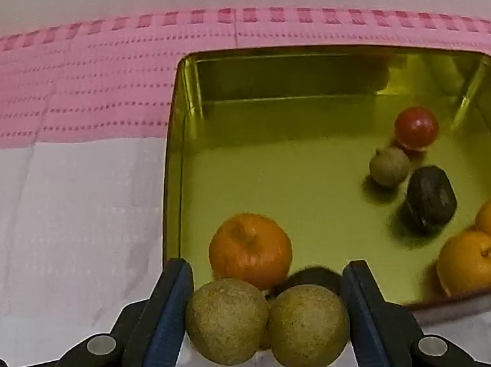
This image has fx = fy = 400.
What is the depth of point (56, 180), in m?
0.25
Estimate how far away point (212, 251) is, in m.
0.19
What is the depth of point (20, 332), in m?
0.18
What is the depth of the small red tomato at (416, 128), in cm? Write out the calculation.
Real size: about 3.0 cm
Opposite edges: (416, 106), (416, 151)
Apparent size = 151 - 106 = 45 px
Distance = focal length * real size / apparent size = 400 * 3.0 / 45 = 26.7 cm
